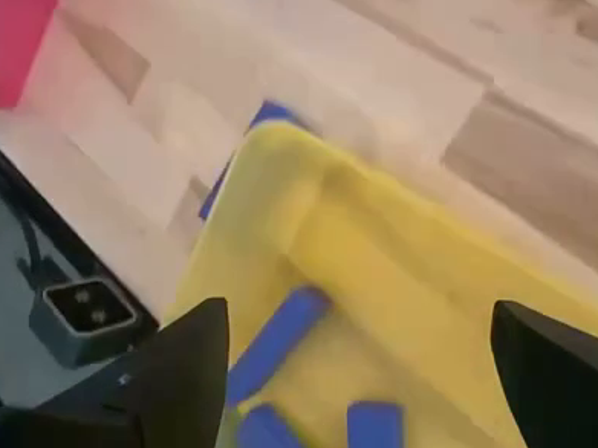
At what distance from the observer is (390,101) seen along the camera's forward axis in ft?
0.79

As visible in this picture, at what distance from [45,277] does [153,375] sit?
299 mm

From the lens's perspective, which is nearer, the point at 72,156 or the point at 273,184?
the point at 273,184

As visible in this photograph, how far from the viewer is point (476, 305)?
0.730ft

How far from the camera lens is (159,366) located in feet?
0.24

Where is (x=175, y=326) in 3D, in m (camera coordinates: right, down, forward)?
(-0.022, 0.018, 0.088)

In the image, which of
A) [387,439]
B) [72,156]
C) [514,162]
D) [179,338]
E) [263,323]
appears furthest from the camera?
[72,156]

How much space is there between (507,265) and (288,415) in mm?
145

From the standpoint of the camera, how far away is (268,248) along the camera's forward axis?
0.27 metres

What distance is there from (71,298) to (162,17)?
18.1 centimetres

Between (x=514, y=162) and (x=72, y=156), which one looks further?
(x=72, y=156)

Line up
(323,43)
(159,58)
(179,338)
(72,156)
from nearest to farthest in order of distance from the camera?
1. (179,338)
2. (323,43)
3. (159,58)
4. (72,156)

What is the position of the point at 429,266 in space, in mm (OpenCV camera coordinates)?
(62, 21, 233)

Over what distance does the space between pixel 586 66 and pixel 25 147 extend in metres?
0.38

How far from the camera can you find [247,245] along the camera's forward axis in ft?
0.81

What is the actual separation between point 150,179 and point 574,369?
29.0cm

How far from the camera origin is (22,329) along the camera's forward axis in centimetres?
180.3

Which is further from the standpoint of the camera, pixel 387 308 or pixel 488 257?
pixel 387 308

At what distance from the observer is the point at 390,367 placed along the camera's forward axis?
24.4cm

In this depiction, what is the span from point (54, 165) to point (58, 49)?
8.3 centimetres

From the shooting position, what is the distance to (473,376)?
0.22 meters

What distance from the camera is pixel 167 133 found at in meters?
0.32

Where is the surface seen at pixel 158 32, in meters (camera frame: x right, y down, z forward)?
(-0.087, -0.119, 0.318)
